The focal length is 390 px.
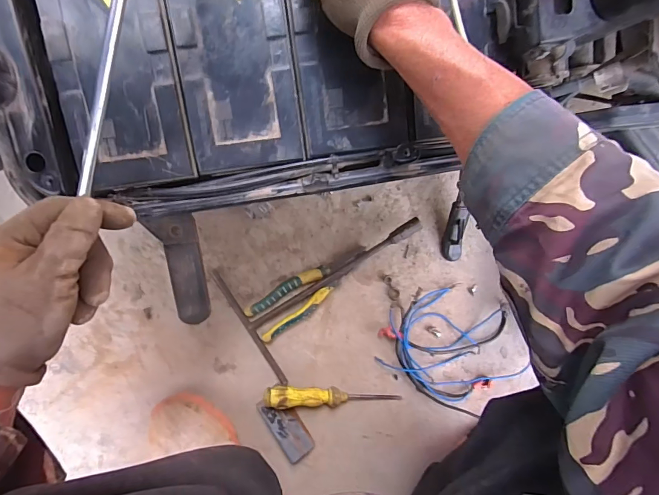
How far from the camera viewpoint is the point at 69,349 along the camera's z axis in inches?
21.69

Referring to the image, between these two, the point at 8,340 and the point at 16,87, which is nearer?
the point at 8,340

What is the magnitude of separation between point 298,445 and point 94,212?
0.445 m

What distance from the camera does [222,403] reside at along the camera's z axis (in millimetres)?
568

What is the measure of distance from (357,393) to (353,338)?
0.283ft

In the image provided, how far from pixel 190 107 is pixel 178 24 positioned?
66 mm

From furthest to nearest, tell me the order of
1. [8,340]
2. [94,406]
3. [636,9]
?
1. [94,406]
2. [636,9]
3. [8,340]

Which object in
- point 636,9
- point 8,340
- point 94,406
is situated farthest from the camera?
point 94,406

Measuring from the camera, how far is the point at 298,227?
1.898 ft

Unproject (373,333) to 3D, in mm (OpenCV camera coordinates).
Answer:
(66, 130, 592)

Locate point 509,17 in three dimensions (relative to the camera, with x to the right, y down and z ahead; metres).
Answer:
(0.154, -0.197, 0.334)

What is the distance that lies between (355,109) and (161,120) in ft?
0.562

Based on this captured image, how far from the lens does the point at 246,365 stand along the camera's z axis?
57.2 cm

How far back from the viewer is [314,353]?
586mm

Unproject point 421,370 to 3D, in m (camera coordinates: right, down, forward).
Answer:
(0.137, 0.181, 0.579)

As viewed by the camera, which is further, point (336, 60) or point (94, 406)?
point (94, 406)

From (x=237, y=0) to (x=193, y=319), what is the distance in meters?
0.315

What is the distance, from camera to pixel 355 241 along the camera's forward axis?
582mm

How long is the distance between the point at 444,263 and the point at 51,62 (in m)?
0.525

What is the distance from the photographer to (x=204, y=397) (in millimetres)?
562

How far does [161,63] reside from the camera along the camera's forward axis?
1.085 feet

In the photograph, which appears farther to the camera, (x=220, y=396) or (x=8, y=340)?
(x=220, y=396)

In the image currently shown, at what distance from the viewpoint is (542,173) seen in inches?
9.70
